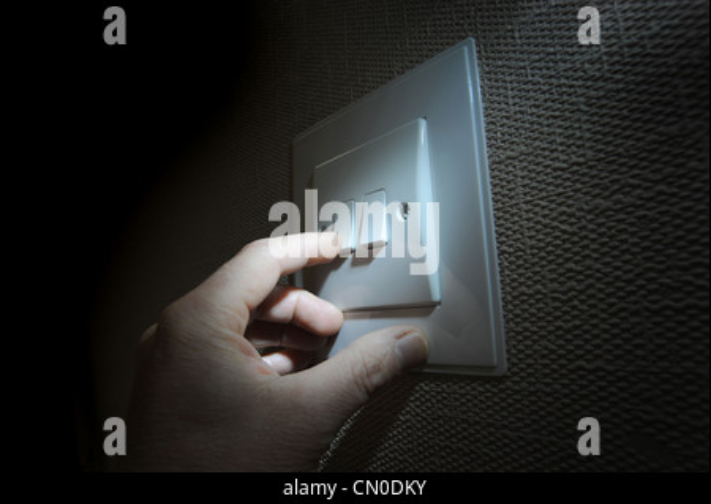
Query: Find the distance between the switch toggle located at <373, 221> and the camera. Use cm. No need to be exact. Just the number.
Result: 18
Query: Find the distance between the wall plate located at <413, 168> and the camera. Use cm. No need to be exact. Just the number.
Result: 17
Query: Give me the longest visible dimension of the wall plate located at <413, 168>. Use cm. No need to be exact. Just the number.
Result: 12
